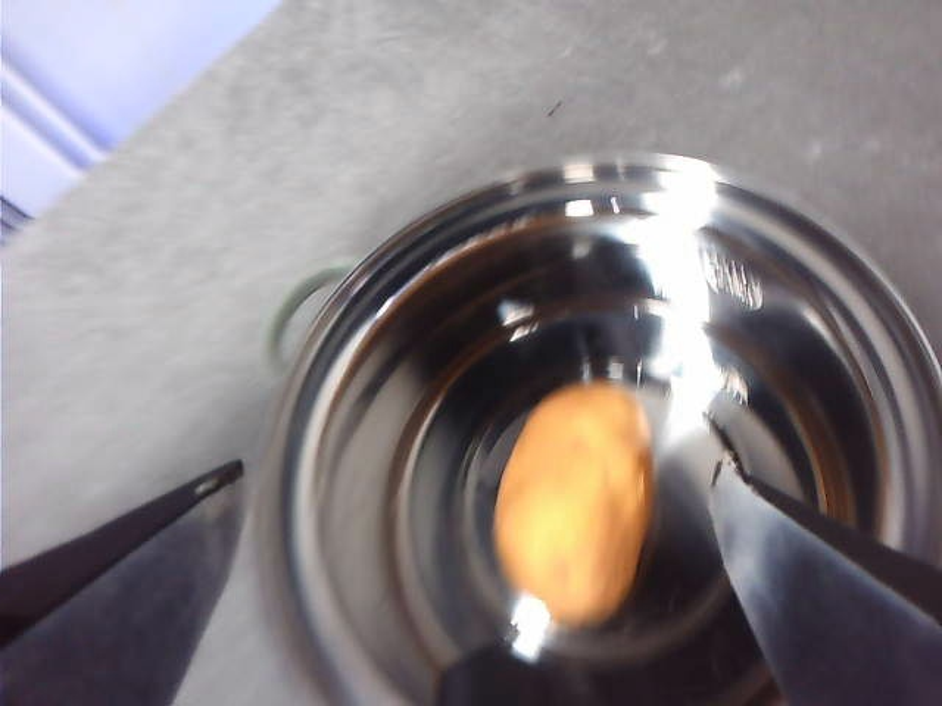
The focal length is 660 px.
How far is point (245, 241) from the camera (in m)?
0.51
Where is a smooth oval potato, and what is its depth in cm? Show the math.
Location: (574, 502)
Endpoints: (551, 618), (599, 381)
Apparent size = sqrt((599 - 551)**2 + (618 - 381)**2) = 242 px
Physical size ~ 9.4 cm
Distance from the camera = focal length * physical size / apparent size = 660 * 9.4 / 242 = 25.6 cm
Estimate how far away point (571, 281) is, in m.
0.29
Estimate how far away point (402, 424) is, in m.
0.30
